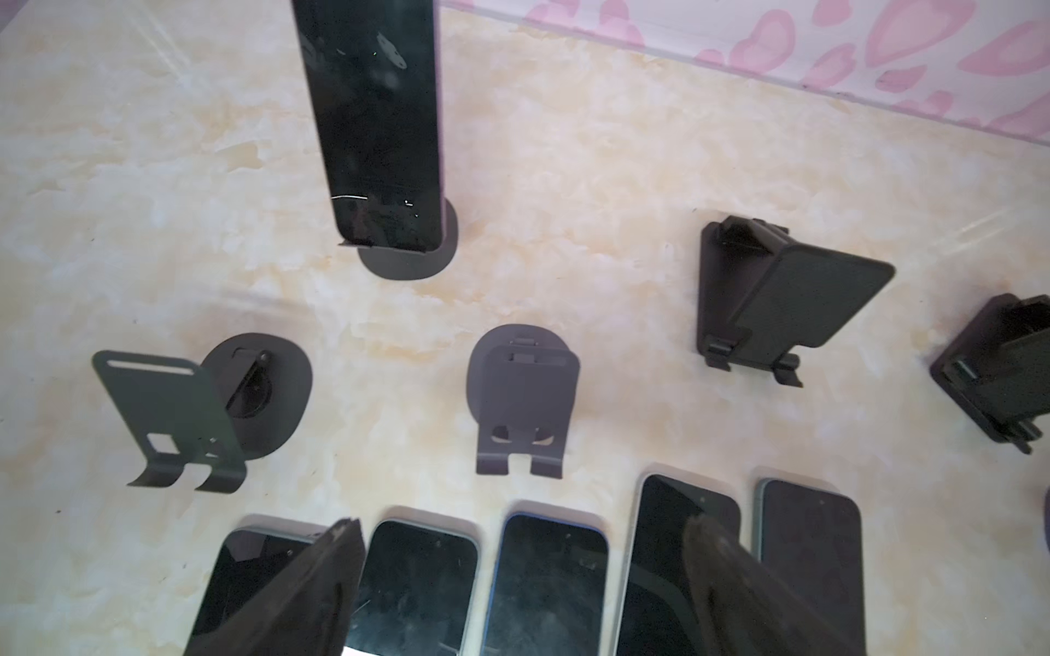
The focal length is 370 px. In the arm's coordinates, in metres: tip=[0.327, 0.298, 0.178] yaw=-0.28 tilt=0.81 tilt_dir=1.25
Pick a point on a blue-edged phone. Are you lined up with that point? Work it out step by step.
Blue-edged phone: pixel (548, 581)
Going straight down, the gripper lands at: (508, 495)
Gap right in the picture: about 0.026 m
Gap up in the picture: about -0.047 m
Picture right, in the arm's axes = (cos(yaw), sin(yaw)) = (cos(-0.28), sin(-0.28)) = (0.961, -0.276)
Picture up, in the arm's axes = (-sin(yaw), cos(yaw)) = (0.276, 0.961)
Move = gap right * picture right + gap up * picture up = 0.026 * (0.961, -0.276) + (-0.047) * (0.276, 0.961) = (0.012, -0.052) m
Target = tip + move = (0.327, 0.298) + (0.012, -0.052) = (0.339, 0.246) m
Distance to move = sqrt(0.012^2 + (-0.052)^2) = 0.053 m
Lined up (within 0.02 m)? 0.053 >= 0.02, so no
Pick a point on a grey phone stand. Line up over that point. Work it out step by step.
Grey phone stand: pixel (523, 370)
Going straight down, the gripper lands at: (508, 495)
Gap right in the picture: about 0.008 m
Gap up in the picture: about 0.068 m
Picture right, in the arm's axes = (cos(yaw), sin(yaw)) = (cos(-0.28), sin(-0.28)) = (0.961, -0.276)
Picture up, in the arm's axes = (-sin(yaw), cos(yaw)) = (0.276, 0.961)
Move = gap right * picture right + gap up * picture up = 0.008 * (0.961, -0.276) + 0.068 * (0.276, 0.961) = (0.026, 0.063) m
Target = tip + move = (0.327, 0.298) + (0.026, 0.063) = (0.353, 0.361) m
Distance to move = sqrt(0.026^2 + 0.063^2) = 0.068 m
Lined up before the move (within 0.02 m)? 0.068 >= 0.02, so no
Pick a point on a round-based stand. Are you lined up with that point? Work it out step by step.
Round-based stand: pixel (267, 404)
Going straight down, the gripper lands at: (508, 495)
Gap right in the picture: about -0.170 m
Gap up in the picture: about 0.058 m
Picture right, in the arm's axes = (cos(yaw), sin(yaw)) = (cos(-0.28), sin(-0.28)) = (0.961, -0.276)
Picture up, in the arm's axes = (-sin(yaw), cos(yaw)) = (0.276, 0.961)
Move = gap right * picture right + gap up * picture up = -0.170 * (0.961, -0.276) + 0.058 * (0.276, 0.961) = (-0.147, 0.103) m
Target = tip + move = (0.327, 0.298) + (-0.147, 0.103) = (0.180, 0.401) m
Distance to move = sqrt((-0.147)^2 + 0.103^2) = 0.179 m
Lined up (within 0.02 m)? 0.179 >= 0.02, so no
